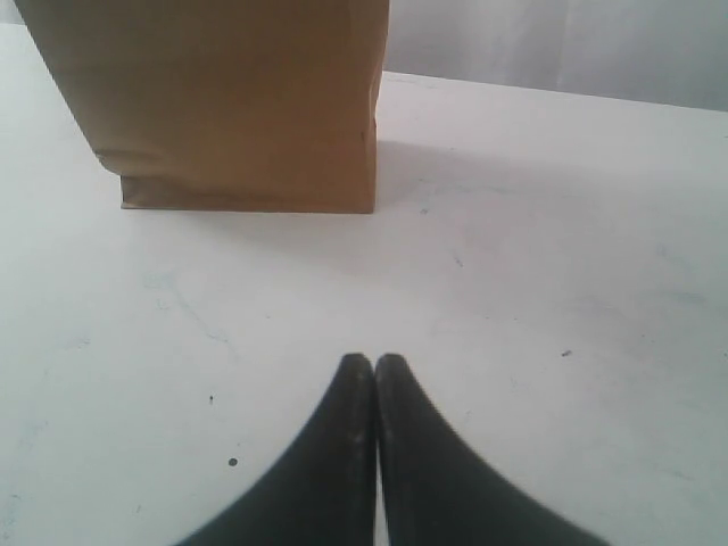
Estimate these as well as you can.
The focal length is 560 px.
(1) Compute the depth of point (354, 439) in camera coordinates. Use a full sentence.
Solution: The camera's distance to point (354, 439) comes out to 8.4cm.
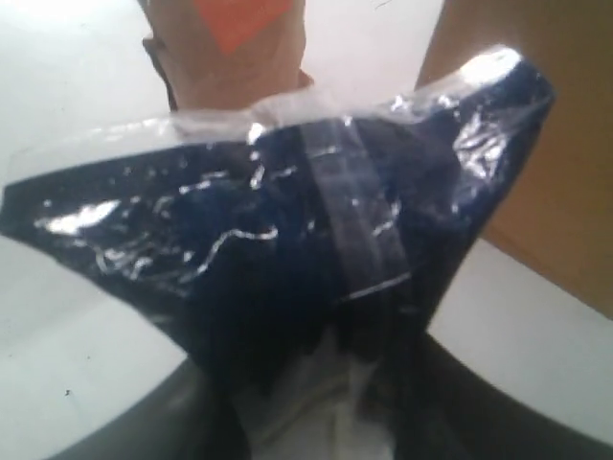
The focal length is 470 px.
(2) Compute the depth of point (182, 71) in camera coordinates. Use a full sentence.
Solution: The camera's distance to point (182, 71) comes out to 32.1cm.
